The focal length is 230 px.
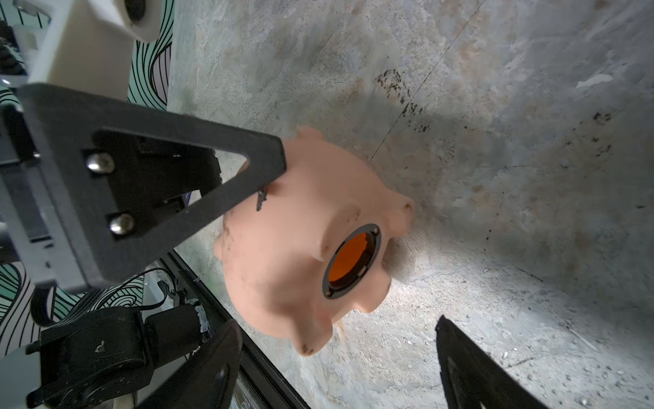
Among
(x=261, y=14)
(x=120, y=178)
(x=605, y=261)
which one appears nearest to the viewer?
(x=120, y=178)

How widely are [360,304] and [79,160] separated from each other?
0.140 metres

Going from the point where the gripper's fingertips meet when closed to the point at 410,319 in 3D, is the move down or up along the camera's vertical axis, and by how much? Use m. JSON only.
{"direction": "down", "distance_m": 0.027}

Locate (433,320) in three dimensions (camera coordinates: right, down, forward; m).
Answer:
(0.068, 0.074, 0.154)

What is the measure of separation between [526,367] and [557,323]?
0.095 ft

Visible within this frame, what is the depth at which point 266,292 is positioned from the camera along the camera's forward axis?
102 millimetres

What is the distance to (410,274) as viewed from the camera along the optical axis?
0.163 metres

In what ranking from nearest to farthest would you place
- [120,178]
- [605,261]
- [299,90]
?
[120,178]
[605,261]
[299,90]

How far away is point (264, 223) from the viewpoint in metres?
0.103

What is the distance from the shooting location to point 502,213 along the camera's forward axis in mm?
132

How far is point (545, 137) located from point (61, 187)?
0.206 metres

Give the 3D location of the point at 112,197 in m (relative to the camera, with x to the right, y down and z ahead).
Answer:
(-0.079, -0.001, 0.082)

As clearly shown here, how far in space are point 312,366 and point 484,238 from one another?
0.615 feet

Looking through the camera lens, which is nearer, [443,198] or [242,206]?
[242,206]

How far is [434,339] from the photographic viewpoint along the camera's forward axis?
0.504 feet

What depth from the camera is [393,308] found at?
171 millimetres

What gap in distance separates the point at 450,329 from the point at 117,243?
12.5cm

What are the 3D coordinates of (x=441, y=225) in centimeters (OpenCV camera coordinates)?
(7.1, 1.4, 15.1)

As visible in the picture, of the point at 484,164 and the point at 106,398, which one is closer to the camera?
the point at 484,164

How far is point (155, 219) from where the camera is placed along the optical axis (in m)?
0.091

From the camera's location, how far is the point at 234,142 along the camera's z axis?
9.6cm

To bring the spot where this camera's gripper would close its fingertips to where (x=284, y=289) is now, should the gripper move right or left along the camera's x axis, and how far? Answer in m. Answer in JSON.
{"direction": "left", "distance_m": 0.022}

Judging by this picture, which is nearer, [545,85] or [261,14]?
[545,85]

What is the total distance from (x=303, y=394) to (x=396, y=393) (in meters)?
0.107

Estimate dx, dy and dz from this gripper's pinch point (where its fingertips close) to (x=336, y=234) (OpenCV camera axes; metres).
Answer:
(0.001, -0.038, 0.004)

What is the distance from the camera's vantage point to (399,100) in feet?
0.547

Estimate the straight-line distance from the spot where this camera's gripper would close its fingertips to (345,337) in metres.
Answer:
0.117
